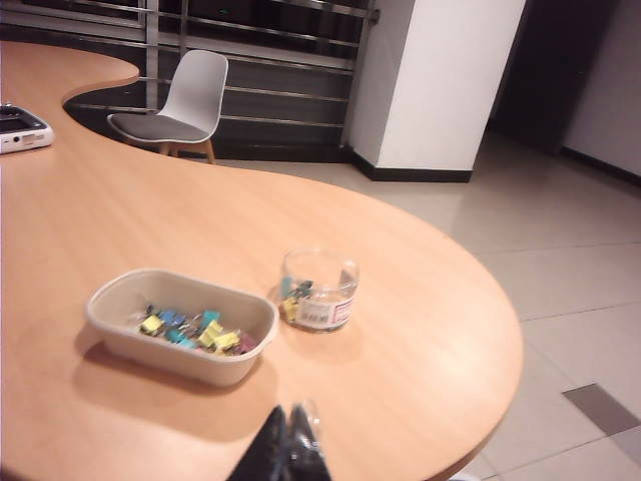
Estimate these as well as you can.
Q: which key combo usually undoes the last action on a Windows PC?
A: Ctrl+Z
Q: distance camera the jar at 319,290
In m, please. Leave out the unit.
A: 0.52
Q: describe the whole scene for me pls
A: A curved wood-tone table holds a beige tray of colorful binder clips and a clear container with a few more clips. A light chair with a grey seat sits behind it near some metal railings. There's a white pillar and a tiled floor in the background, and the tip of a dark gripper shows at the bottom.
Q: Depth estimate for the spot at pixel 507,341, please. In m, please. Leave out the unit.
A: 0.59
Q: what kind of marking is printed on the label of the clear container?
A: a barcode
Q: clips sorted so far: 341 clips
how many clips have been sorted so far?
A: 341 clips have been sorted so far.
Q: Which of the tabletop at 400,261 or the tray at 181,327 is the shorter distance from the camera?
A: tray
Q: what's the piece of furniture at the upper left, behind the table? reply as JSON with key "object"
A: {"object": "chair"}
